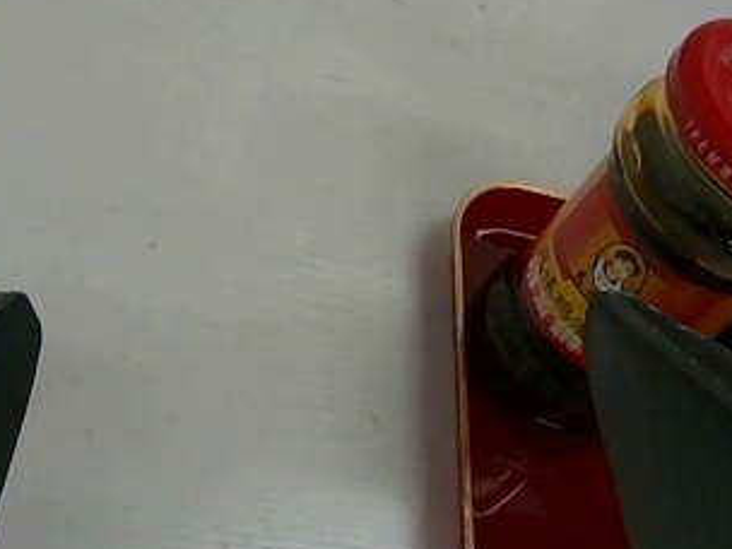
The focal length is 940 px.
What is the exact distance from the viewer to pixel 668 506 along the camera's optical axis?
118 millimetres

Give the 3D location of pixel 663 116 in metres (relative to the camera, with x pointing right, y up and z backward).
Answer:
(0.072, 0.038, -0.227)

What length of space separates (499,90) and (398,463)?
7.37 inches

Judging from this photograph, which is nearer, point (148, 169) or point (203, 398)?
point (203, 398)

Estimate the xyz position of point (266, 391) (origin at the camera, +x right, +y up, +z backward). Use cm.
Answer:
(-3.1, -3.6, -29.6)

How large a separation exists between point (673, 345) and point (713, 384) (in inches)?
0.57

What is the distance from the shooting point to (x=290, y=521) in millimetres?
277

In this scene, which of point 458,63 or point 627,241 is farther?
point 458,63

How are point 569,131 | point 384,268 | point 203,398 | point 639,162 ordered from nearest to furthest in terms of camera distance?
point 639,162 < point 203,398 < point 384,268 < point 569,131

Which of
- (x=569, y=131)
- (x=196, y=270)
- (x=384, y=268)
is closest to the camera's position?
(x=196, y=270)

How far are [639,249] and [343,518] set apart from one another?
0.12 m

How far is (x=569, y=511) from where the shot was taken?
0.30 metres

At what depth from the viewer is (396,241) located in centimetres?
34.7

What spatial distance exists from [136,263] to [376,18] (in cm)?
17.3

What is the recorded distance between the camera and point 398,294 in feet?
1.09

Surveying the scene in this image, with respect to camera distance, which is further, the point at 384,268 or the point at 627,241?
the point at 384,268

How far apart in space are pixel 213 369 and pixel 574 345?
0.361 ft

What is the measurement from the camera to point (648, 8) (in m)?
0.49

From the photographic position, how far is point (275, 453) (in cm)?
28.6

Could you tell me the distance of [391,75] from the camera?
39.4cm

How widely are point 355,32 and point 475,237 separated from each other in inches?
4.55

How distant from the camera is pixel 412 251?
346mm

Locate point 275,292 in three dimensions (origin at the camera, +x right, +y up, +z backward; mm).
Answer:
(-31, -6, -317)
